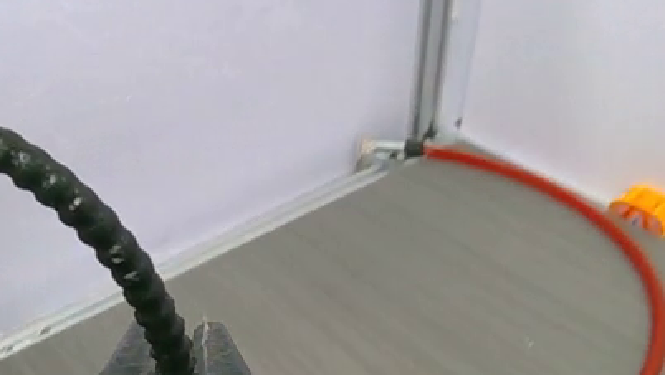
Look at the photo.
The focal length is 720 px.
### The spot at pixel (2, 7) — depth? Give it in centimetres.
57.7cm

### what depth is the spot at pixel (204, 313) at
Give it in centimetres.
67.7cm

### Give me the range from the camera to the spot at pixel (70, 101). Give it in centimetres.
65.4cm

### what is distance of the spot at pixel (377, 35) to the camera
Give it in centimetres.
90.3cm

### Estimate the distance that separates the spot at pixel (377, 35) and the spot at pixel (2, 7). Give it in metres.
0.461m

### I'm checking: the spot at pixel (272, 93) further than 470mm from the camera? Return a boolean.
True

